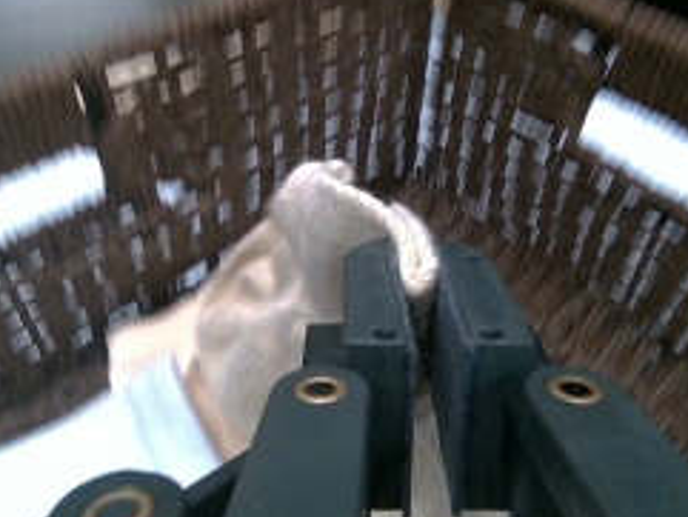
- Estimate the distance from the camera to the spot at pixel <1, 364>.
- 8.4 in
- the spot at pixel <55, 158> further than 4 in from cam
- yes
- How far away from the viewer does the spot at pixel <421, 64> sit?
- 10.6 in
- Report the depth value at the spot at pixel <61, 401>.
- 8.8 in
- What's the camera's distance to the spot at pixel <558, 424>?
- 2.6 in
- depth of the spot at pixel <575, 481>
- 2.4 in
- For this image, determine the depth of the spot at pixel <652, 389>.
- 9.2 in
